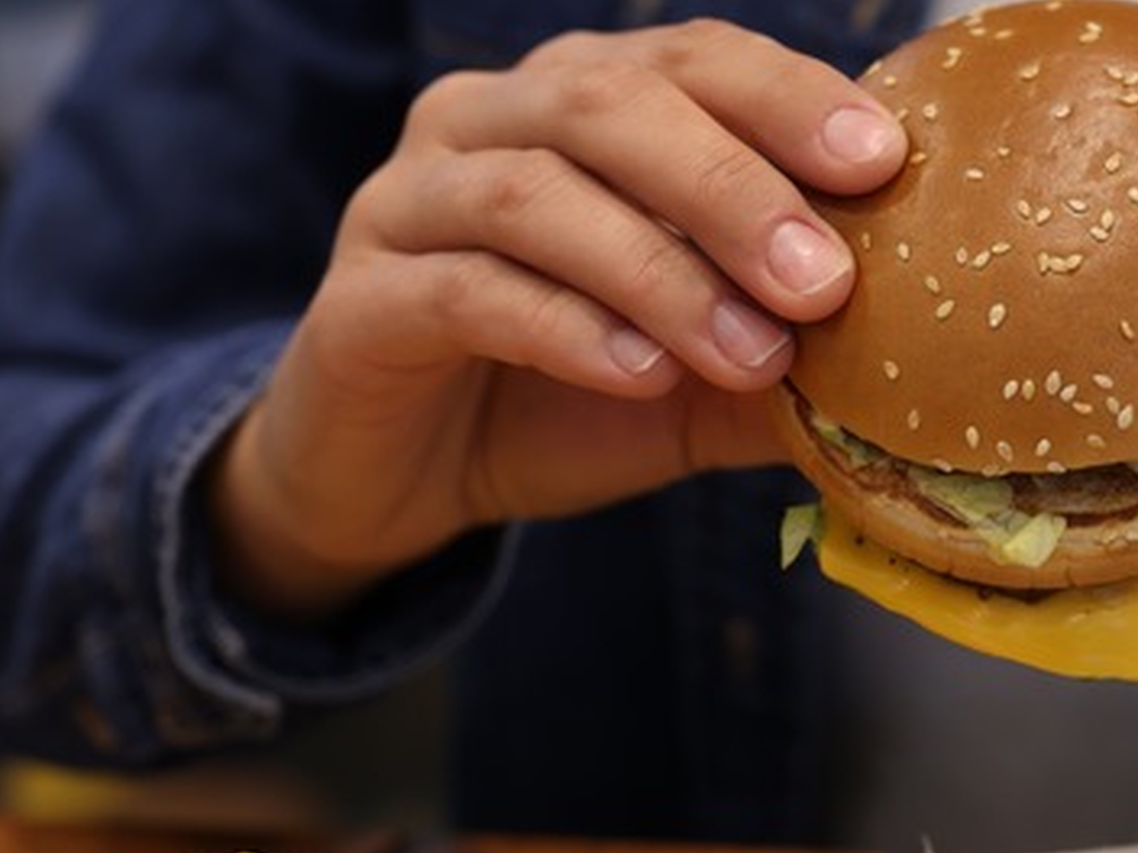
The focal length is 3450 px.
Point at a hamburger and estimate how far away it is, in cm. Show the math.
Location: (1052, 360)
Endpoints: (1013, 4), (1084, 670)
Size in pixels = √((1084 − 1013)² + (670 − 4)²) = 670 px
Actual size ≈ 11.7 cm
Distance = focal length × actual size / size in pixels = 3450 × 11.7 / 670 = 60.2 cm
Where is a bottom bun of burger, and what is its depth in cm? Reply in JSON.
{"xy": [1052, 502], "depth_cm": 60.9}
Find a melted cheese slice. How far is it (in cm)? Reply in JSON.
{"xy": [1116, 615], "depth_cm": 61.1}
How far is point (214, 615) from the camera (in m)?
0.725
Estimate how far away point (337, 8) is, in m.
0.835
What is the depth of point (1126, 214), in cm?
59.3
